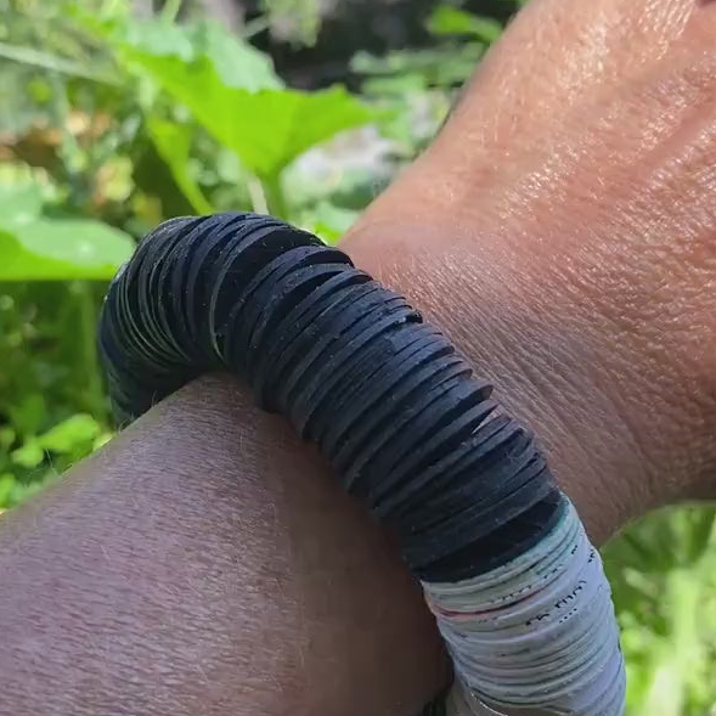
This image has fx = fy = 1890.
Q1. Please compute the straight-line distance between the large green leaf at (235, 94) and the point at (417, 705). [cm]
A1. about 34.9 cm

Q2. Note to self: check how much farther the large green leaf at (235, 94) is from the camera than the point at (708, 133). [cm]
A2. about 19.9 cm

Q3. depth from camera for the point at (417, 705)
[cm]
A3. about 60.1 cm

Q4. The point at (512, 500) is how far from the camera? [cm]
A4. about 54.0 cm

